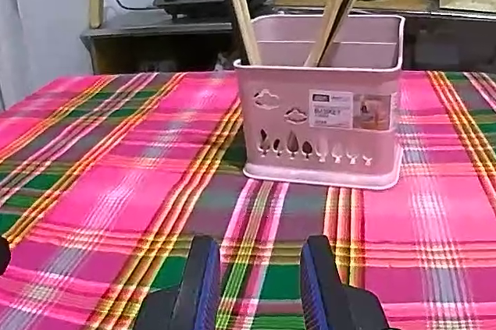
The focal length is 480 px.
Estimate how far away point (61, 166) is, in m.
0.50
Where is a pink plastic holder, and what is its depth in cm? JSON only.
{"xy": [313, 126], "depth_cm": 41.6}
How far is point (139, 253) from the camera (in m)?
0.35
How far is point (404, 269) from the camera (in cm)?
30.7
